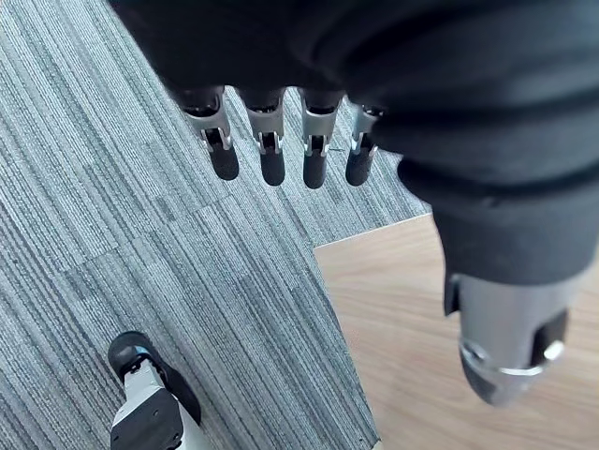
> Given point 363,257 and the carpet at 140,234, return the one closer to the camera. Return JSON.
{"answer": "point 363,257"}
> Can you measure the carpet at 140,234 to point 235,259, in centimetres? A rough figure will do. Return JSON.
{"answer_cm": 16}
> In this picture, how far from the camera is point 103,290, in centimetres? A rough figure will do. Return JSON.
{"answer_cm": 44}
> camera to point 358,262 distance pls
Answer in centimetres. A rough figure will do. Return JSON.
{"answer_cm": 42}
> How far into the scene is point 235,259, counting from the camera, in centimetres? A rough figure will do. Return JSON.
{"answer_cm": 53}
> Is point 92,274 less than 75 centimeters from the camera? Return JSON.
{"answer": true}
